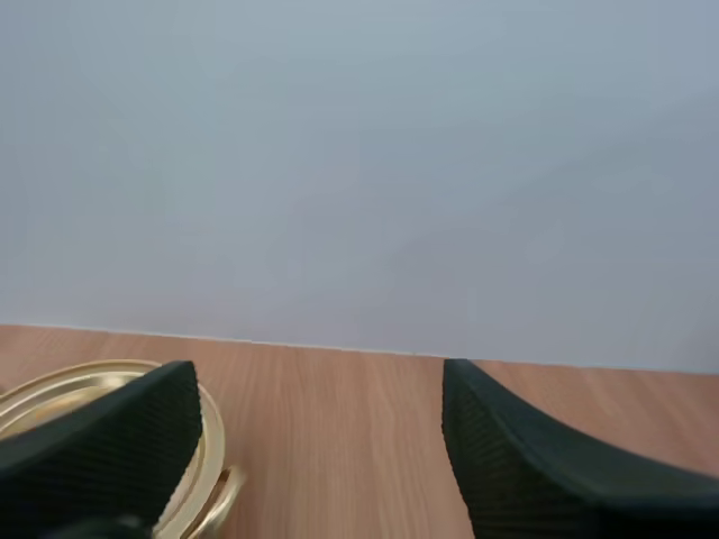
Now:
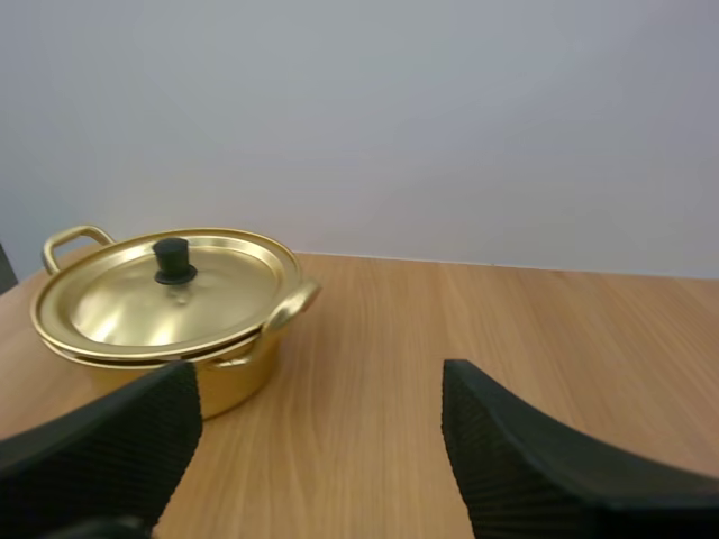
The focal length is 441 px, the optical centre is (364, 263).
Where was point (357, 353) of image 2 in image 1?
[282, 485]
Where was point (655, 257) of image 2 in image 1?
[563, 348]
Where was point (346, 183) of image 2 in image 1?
[272, 279]
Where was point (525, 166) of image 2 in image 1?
[451, 272]
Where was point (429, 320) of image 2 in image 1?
[355, 434]
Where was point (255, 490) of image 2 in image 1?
out of view
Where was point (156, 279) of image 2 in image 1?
hidden
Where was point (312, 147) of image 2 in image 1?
[237, 245]
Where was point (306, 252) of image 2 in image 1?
[229, 338]
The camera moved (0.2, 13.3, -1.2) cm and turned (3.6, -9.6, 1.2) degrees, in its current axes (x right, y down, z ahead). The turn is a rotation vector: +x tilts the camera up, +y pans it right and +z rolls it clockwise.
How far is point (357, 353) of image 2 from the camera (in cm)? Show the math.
Same point in image 1: (282, 485)
Lens distortion: small
With the camera's turn undone = (282, 485) rotated by (-3.6, 9.6, -1.2) degrees = (360, 518)
Shift in y = 518 − 353 = 165 px
Pixels from centre = 518 − 263 = 255 px
Depth = (focal length × move down − pixels from centre × move ahead) ÷ shift = (441 × 13.3 − 255 × (-1.2)) ÷ 165 = (5865.3 − (-306)) ÷ 165 = 6171.3 ÷ 165 = 37.4 cm
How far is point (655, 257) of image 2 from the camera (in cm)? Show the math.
Same point in image 1: (563, 348)
Lens distortion: small
With the camera's turn undone = (563, 348) rotated by (-3.6, 9.6, -1.2) degrees = (667, 382)
Shift in y = 382 − 257 = 125 px
Pixels from centre = 382 − 263 = 119 px
Depth = (focal length × move down − pixels from centre × move ahead) ÷ shift = (441 × 13.3 − 119 × (-1.2)) ÷ 125 = (5865.3 − (-142.8)) ÷ 125 = 6008.1 ÷ 125 = 48.1 cm
